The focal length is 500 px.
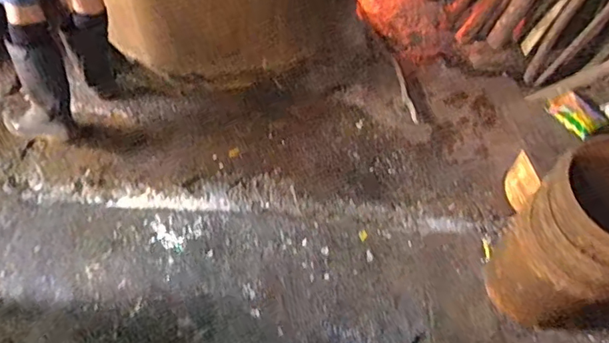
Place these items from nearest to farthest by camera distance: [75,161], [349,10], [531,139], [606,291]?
[606,291] < [531,139] < [75,161] < [349,10]

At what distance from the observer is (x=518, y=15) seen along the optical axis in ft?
6.385

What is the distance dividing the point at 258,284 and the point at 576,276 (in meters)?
0.855

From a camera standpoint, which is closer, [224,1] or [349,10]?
[224,1]

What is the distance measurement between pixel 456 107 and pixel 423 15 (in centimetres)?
54.7

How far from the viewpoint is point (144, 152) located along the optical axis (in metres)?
1.806

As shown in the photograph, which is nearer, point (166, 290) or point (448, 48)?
point (166, 290)

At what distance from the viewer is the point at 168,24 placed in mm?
1801

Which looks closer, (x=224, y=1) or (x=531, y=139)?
(x=531, y=139)

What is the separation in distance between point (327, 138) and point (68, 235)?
2.989 feet

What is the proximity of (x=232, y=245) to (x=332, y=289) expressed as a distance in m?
0.340

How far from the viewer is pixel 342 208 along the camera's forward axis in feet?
5.667

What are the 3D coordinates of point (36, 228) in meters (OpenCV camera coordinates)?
(-0.825, 0.176, 1.586)

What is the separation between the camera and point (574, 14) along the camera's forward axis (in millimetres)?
1850

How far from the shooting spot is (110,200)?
1705mm

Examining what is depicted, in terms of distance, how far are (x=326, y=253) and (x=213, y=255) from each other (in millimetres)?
348

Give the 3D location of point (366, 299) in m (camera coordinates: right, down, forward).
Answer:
(0.186, 0.386, 1.507)

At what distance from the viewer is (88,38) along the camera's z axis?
5.541ft

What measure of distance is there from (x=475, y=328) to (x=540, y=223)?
1.452 feet

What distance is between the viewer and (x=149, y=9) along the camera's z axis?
1.752 meters

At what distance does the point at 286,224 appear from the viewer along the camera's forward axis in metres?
1.624

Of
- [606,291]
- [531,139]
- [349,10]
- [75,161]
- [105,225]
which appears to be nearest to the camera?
[606,291]

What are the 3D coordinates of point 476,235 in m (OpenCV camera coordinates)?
(0.573, 0.212, 1.651)
